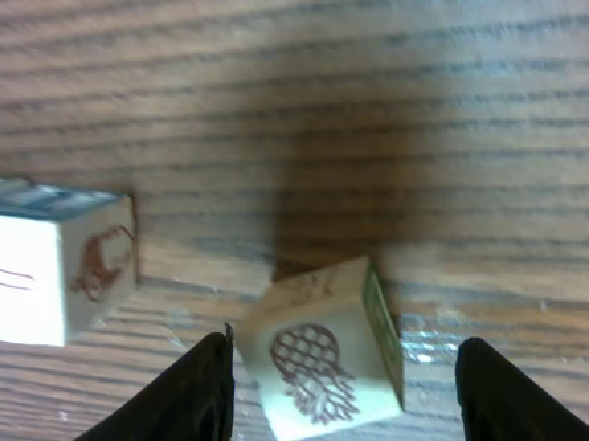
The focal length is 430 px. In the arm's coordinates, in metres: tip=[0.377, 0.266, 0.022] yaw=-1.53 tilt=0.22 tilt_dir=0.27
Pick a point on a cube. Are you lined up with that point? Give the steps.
Cube: at (35, 243)
Where the gripper would land: (355, 358)
Offset right in the image ≈ -0.070 m
Offset up in the image ≈ 0.025 m
Image right, in the arm's axes = (cos(yaw), sin(yaw)) = (cos(-1.53), sin(-1.53)) = (0.041, -0.999)
Image up, in the arm's axes = (-sin(yaw), cos(yaw)) = (0.999, 0.041)
Move = offset right * image right + offset up * image up = -0.070 * (0.041, -0.999) + 0.025 * (0.999, 0.041) = (0.022, 0.071) m
Target = tip + move = (0.377, 0.266) + (0.022, 0.071) = (0.399, 0.337) m
Distance to move = sqrt(0.022^2 + 0.071^2) = 0.074 m
Lined up (within 0.02 m)? 0.074 >= 0.02, so no
